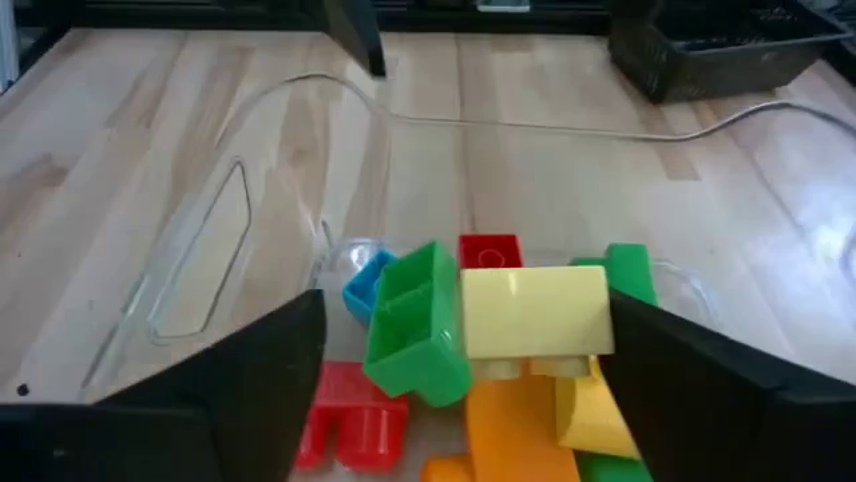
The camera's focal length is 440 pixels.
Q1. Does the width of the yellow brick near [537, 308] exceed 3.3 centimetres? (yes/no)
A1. no

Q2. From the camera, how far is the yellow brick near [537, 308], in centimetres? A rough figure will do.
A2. Around 9 centimetres.

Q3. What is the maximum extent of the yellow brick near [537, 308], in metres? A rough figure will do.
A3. I make the yellow brick near [537, 308] about 0.03 metres.

